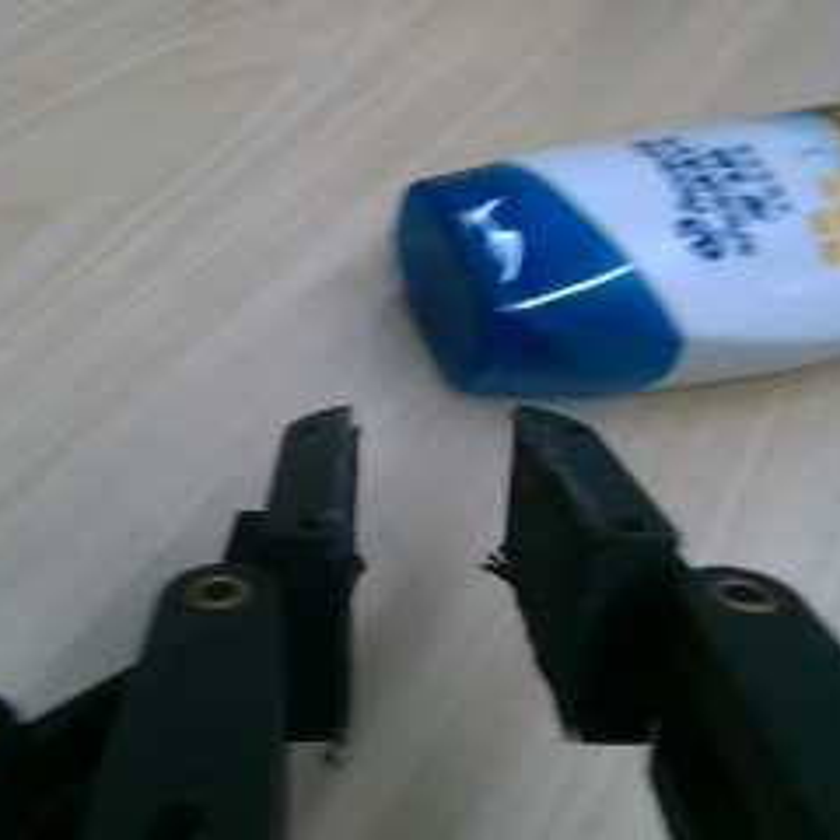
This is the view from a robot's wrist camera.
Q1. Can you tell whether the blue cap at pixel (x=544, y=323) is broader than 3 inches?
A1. no

